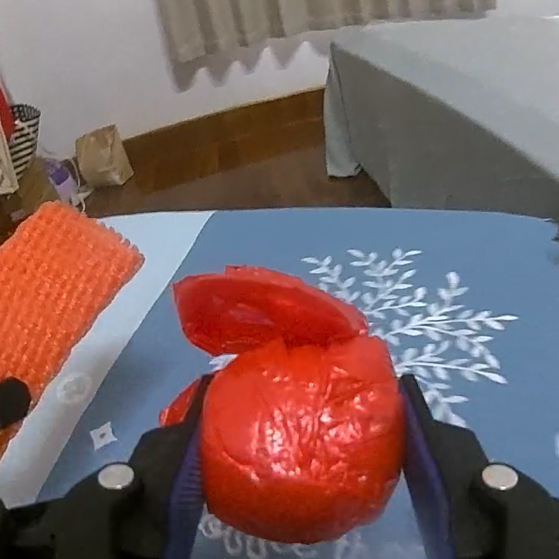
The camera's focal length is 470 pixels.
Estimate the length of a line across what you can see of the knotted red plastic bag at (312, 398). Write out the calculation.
Real size ≈ 4.4 cm
Edge pixels: (200, 415), (398, 386)
Apparent size = √((398 - 200)² + (415 - 386)²) = 200 px
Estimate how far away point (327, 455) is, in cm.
9.0
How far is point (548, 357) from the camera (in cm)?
27.0
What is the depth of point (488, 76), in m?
0.874
